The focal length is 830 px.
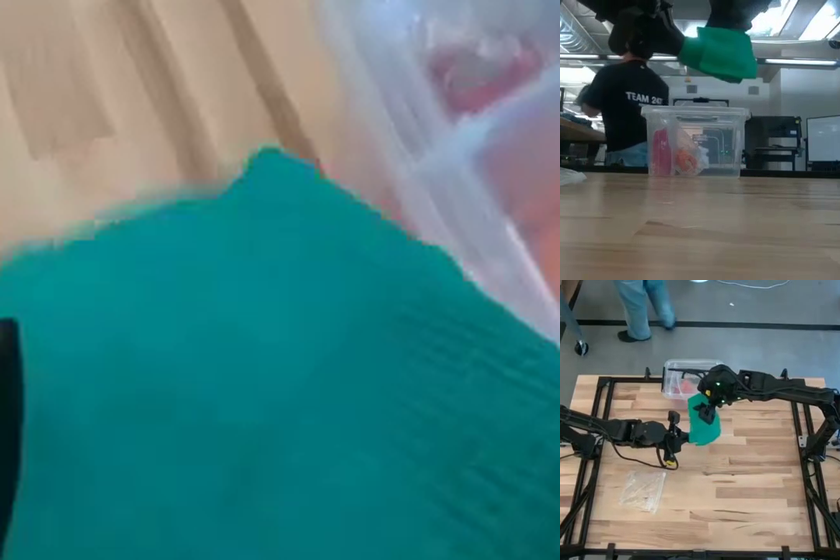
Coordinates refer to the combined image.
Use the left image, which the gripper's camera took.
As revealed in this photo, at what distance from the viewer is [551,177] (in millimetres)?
311

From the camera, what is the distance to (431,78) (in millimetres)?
245

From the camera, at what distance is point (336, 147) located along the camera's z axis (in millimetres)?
406

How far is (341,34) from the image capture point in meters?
0.256

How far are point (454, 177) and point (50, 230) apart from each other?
0.710 ft

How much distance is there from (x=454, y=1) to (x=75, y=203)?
0.675ft

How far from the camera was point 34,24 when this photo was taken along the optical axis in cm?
42.1

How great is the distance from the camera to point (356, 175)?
0.402m

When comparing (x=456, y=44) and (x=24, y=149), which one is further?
(x=24, y=149)

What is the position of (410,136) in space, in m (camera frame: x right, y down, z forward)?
(0.035, -0.041, 0.239)

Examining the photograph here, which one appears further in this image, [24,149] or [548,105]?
[24,149]

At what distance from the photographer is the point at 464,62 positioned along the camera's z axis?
0.812 ft

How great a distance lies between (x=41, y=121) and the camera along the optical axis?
40.1 cm

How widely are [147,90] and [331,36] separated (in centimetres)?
17.4

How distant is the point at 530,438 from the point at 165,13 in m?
0.390

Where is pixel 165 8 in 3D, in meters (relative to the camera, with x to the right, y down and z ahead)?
(-0.062, -0.145, 0.430)
